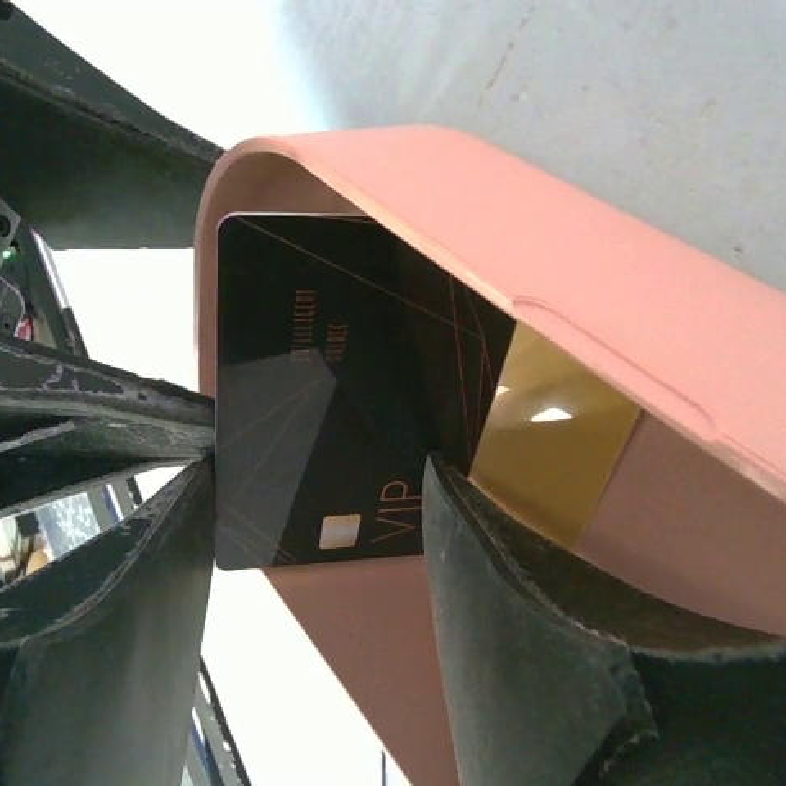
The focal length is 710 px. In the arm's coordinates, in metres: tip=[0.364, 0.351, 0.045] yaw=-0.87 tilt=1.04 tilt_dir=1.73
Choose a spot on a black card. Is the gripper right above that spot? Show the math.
Black card: at (333, 377)
Where the gripper would land: (321, 473)
Gap right in the picture ≈ 0.007 m
Gap up in the picture ≈ 0.025 m
Picture right, in the arm's axes = (cos(yaw), sin(yaw)) = (cos(-0.87), sin(-0.87)) = (0.645, -0.764)
Picture up, in the arm's axes = (-sin(yaw), cos(yaw)) = (0.764, 0.645)
Move = gap right × picture right + gap up × picture up = 0.007 × (0.645, -0.764) + 0.025 × (0.764, 0.645) = (0.024, 0.011) m
New position = tip + move = (0.364, 0.351) + (0.024, 0.011) = (0.388, 0.362) m
Distance to move = √(0.024² + 0.011²) = 0.026 m
Lined up (within 0.02 m)? 0.026 ≥ 0.02, so no
